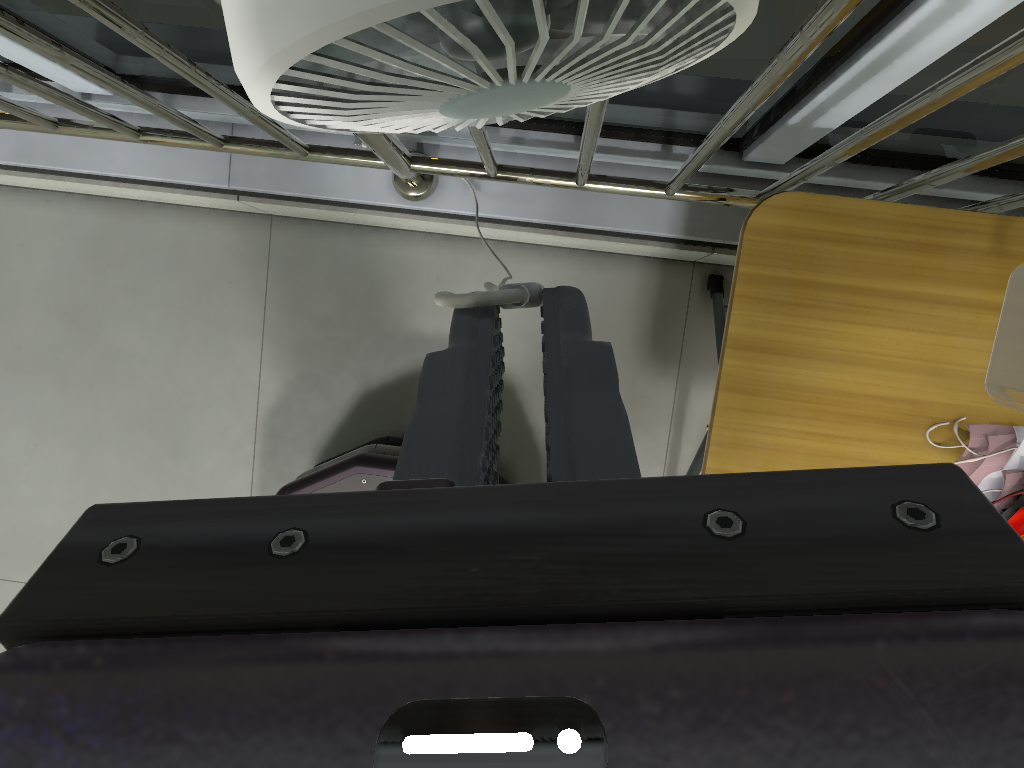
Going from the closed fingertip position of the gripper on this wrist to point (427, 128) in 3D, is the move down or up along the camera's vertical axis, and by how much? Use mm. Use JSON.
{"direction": "up", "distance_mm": 69}

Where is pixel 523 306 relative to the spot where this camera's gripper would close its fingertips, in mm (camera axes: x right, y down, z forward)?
(0, -4, -4)

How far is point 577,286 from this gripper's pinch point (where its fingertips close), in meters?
1.022

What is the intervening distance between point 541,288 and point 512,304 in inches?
0.40

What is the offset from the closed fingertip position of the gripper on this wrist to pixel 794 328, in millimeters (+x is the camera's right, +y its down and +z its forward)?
(308, -45, 522)

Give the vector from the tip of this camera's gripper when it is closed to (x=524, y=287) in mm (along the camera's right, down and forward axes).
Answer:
(0, -8, -9)

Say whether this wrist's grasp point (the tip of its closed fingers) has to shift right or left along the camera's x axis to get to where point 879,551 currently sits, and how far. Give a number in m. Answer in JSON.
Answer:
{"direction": "right", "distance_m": 0.036}

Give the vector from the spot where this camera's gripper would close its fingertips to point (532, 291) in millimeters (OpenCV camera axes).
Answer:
(2, -7, -6)

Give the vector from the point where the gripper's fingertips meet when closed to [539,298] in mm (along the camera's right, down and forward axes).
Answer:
(4, -6, -5)

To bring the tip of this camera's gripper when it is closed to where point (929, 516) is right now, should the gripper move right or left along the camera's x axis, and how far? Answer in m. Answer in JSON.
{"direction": "right", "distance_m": 0.043}

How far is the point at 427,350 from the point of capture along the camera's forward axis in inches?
46.98

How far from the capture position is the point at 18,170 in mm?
1067

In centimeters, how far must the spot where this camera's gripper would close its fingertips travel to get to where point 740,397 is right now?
59.1

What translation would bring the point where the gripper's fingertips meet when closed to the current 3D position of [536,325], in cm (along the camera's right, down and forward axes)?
(4.4, -9.5, 101.3)

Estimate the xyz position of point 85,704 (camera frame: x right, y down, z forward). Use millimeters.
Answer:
(-39, 30, 58)

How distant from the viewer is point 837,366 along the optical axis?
687 millimetres

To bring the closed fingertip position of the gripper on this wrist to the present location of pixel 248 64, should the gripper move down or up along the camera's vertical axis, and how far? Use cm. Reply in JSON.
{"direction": "up", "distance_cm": 5.8}

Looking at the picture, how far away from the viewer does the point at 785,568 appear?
2.54 inches
